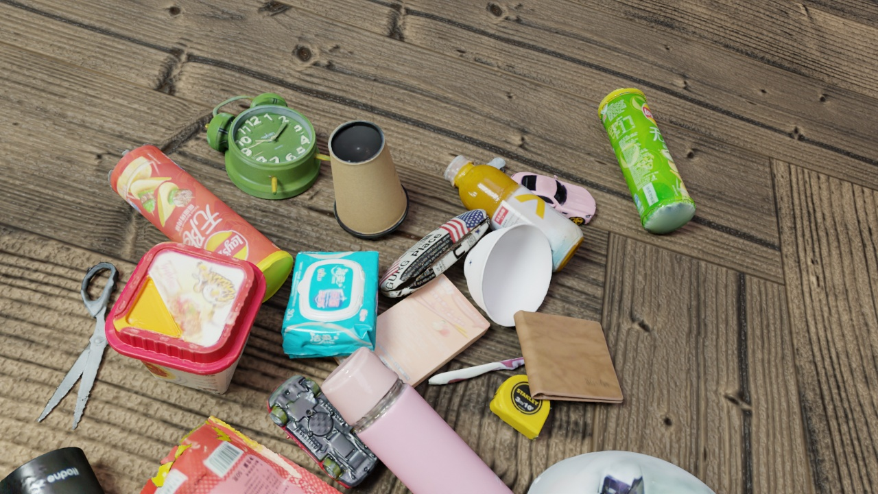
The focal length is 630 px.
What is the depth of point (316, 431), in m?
0.577
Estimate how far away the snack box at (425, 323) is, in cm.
68.2
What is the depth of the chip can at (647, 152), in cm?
88.0
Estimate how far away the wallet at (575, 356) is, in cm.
68.9
